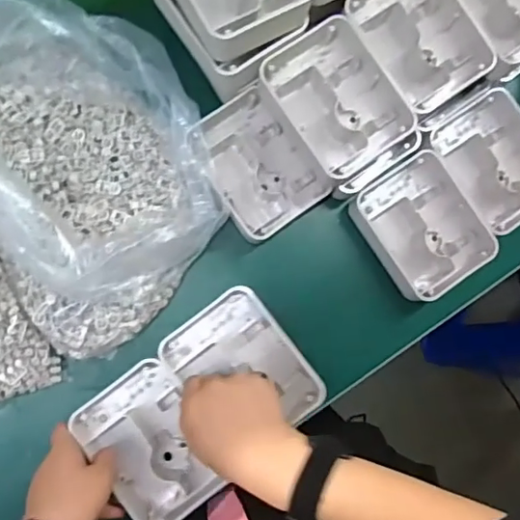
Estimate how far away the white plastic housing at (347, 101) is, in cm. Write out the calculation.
Endpoints: (295, 42), (377, 157)
Actual span ≈ 13.2 cm
Span in the image = √((377 - 295)² + (157 - 42)²) = 141 px
Focal length ≈ 550 px
Depth = focal length × actual span / span in the image = 550 × 13.2 / 141 = 51.5 cm
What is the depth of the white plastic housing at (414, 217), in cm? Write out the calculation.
Endpoints: (387, 175), (463, 281)
Actual span ≈ 13.3 cm
Span in the image = √((463 - 387)² + (281 - 175)²) = 130 px
Depth = focal length × actual span / span in the image = 550 × 13.3 / 130 = 56.3 cm
